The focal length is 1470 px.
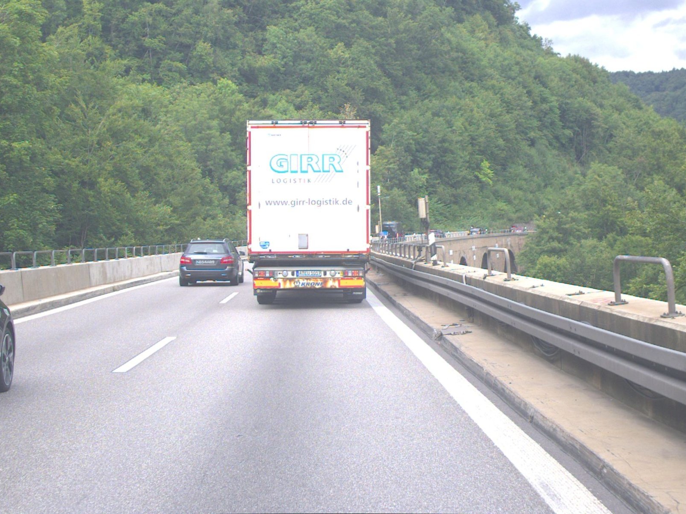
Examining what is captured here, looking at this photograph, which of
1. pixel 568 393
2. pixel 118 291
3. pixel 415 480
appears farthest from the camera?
pixel 118 291

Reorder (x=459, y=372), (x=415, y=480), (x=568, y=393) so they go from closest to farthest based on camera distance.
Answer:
1. (x=415, y=480)
2. (x=568, y=393)
3. (x=459, y=372)

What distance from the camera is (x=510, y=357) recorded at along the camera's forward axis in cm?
1707

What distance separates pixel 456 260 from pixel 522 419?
15783 millimetres

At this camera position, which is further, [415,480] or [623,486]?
[415,480]

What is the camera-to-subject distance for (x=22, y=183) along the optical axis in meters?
64.5

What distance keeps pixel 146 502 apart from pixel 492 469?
2469mm

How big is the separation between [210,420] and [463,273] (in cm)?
1497

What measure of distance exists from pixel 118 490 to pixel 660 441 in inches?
141

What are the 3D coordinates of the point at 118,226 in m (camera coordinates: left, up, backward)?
(11.36, 1.52, -74.40)

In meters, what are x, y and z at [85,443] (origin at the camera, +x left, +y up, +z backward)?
(1.98, -1.42, -11.27)

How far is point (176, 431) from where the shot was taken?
11874 millimetres

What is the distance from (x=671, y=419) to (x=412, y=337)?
13127 mm

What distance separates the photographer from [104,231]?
7713cm

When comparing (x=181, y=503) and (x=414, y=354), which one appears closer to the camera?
(x=181, y=503)

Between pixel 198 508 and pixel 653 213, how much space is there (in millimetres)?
30437

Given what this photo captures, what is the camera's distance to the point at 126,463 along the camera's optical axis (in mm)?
10226

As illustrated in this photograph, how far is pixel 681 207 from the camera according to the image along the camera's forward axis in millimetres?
32468

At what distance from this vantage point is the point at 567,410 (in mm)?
11949

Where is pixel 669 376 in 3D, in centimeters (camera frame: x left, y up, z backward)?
(-206, -75, -929)

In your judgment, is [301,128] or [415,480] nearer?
[415,480]

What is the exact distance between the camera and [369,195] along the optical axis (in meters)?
29.6

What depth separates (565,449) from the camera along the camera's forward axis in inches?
413
